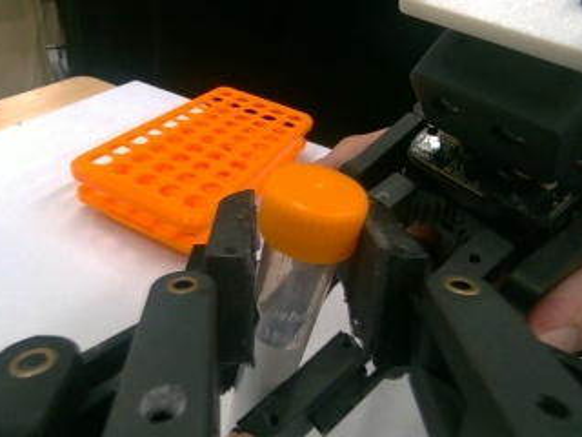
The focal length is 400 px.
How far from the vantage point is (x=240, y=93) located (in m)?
0.457

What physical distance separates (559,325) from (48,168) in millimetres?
394

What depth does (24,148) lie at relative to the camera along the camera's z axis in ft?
1.208

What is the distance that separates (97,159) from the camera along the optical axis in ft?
0.990

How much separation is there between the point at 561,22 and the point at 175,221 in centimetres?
23.1

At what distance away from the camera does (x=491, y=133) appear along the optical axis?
0.117 metres

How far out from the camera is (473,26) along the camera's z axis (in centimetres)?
10.5

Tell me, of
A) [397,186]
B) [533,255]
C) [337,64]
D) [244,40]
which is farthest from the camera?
[244,40]

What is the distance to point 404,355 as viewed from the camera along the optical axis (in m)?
0.085

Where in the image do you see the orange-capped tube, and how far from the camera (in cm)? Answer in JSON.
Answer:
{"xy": [299, 250], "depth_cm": 8.5}

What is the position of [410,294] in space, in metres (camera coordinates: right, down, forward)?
(0.023, 0.015, 0.080)

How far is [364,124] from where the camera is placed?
40.49 inches

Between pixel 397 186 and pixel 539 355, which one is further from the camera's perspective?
pixel 397 186

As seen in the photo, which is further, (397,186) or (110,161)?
(110,161)

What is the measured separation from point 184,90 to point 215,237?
1.336m

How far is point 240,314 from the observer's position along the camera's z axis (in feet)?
0.258

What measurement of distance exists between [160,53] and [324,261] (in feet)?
4.546

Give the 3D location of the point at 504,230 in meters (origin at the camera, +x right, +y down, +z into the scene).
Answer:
(0.061, 0.003, 0.118)
